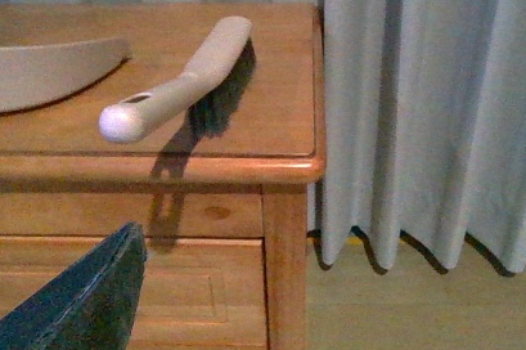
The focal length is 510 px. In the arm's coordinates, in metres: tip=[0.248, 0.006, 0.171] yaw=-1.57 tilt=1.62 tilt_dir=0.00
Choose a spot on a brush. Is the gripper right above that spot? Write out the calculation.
Brush: pixel (174, 89)
Going straight down, the gripper lands: below the picture
Gap right in the picture ~ -0.105 m
Gap up in the picture ~ 0.255 m
Picture right, in the arm's axes = (cos(yaw), sin(yaw)) = (cos(-1.57), sin(-1.57)) = (0.001, -1.000)
Picture up, in the arm's axes = (-sin(yaw), cos(yaw)) = (1.000, 0.001)
Move = gap right * picture right + gap up * picture up = -0.105 * (0.001, -1.000) + 0.255 * (1.000, 0.001) = (0.255, 0.105) m
New position = tip + move = (0.248, 0.006) + (0.255, 0.105) = (0.503, 0.111) m
Distance to move = sqrt(0.255**2 + 0.105**2) = 0.276 m
Lined up (within 0.02 m)? 0.276 >= 0.02, so no
